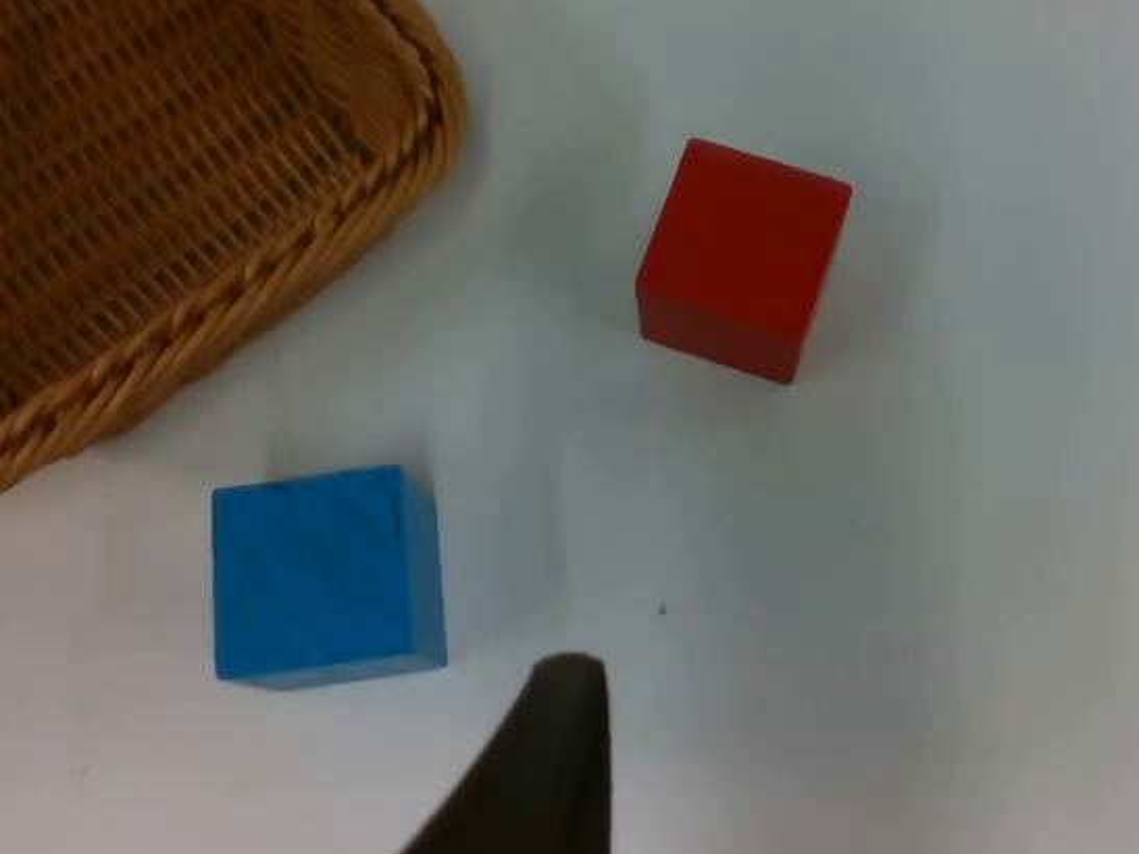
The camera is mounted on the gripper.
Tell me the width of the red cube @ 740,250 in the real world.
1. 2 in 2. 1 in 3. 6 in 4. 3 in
1
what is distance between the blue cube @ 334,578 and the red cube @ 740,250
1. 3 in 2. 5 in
2
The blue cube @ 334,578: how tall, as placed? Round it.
2 in.
